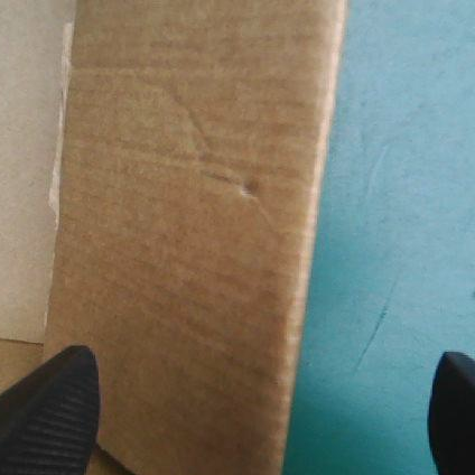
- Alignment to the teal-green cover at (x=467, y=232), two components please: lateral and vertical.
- 7.8 cm to the right, 0.2 cm up
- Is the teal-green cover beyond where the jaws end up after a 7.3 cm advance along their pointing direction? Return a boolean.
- true
